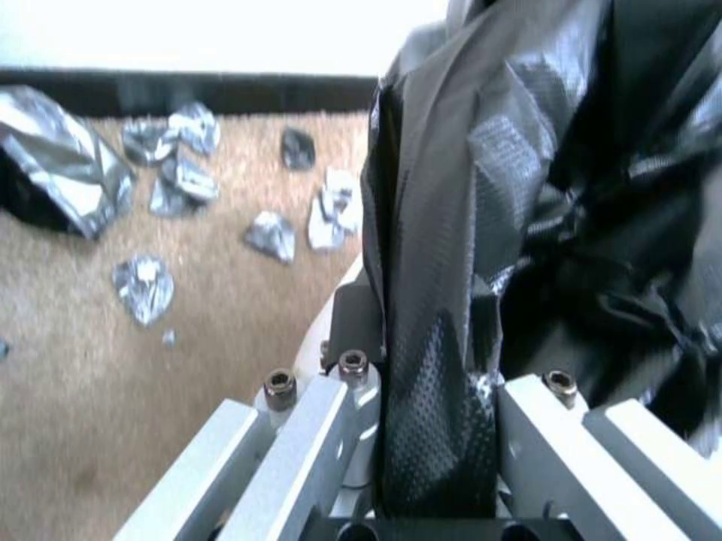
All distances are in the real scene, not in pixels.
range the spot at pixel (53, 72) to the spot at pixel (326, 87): 312 millimetres
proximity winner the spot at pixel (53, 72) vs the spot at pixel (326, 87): the spot at pixel (53, 72)
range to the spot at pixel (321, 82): 521 millimetres
